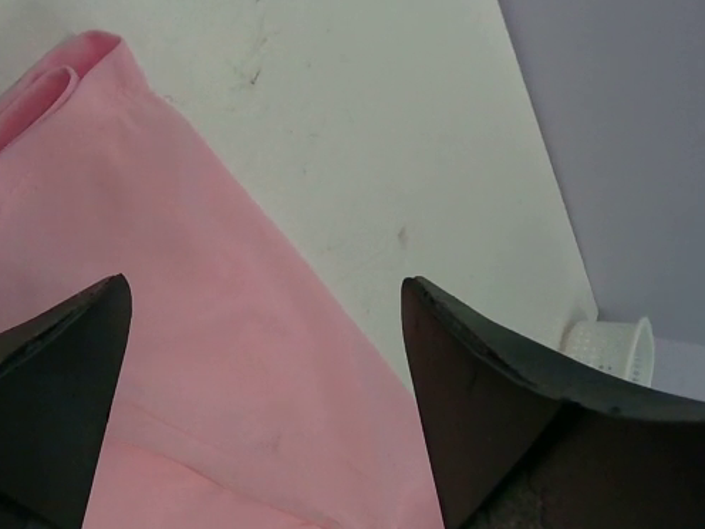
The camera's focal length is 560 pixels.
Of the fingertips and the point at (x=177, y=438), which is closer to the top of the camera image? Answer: The fingertips
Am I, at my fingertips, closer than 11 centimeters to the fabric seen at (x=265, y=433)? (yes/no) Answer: No
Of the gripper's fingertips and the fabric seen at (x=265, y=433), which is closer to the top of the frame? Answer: The gripper's fingertips
